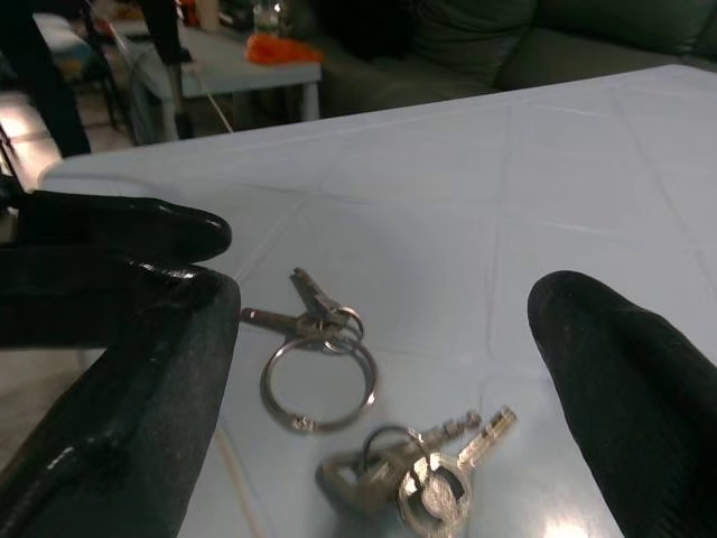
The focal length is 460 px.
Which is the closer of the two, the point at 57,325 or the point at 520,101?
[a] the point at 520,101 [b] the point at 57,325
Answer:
[b] the point at 57,325
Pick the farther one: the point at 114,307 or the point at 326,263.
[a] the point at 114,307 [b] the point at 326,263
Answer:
[b] the point at 326,263
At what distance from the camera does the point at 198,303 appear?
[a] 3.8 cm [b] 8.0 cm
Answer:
[b] 8.0 cm
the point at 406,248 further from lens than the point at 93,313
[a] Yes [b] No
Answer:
[a] Yes
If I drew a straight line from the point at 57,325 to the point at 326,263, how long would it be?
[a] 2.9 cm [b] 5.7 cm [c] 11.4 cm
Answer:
[c] 11.4 cm
